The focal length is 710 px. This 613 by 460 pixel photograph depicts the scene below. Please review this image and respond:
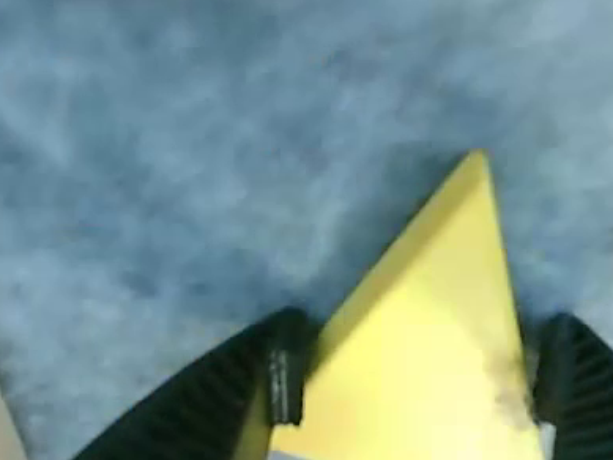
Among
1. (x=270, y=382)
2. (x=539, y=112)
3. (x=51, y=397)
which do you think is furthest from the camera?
(x=51, y=397)

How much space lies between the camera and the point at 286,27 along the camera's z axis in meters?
0.083

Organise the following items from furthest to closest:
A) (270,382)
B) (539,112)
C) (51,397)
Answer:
(51,397) → (270,382) → (539,112)

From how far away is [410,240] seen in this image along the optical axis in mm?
100

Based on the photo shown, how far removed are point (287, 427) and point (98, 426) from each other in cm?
4.5

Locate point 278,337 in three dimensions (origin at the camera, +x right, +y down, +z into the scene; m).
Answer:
(-0.004, 0.016, 0.109)

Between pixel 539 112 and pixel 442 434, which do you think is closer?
pixel 539 112

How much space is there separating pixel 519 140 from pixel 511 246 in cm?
1.8

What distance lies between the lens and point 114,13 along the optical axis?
84 mm

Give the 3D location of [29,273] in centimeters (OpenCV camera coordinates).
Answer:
(-4.4, 0.7, 11.6)

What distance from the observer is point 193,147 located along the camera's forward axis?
96mm

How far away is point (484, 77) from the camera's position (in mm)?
85

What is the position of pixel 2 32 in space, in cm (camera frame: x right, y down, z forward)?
(-3.7, -2.4, 8.8)

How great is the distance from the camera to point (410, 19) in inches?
3.18

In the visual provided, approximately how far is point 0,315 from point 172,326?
2.9 cm

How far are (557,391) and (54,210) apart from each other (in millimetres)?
76

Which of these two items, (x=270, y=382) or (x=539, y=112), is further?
(x=270, y=382)

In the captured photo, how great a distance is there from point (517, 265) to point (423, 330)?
0.017 m

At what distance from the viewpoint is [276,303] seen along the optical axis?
0.378 ft

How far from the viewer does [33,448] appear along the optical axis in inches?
5.97

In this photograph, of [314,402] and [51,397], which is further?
[51,397]

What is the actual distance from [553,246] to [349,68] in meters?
0.041

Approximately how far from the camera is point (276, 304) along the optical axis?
0.378 feet
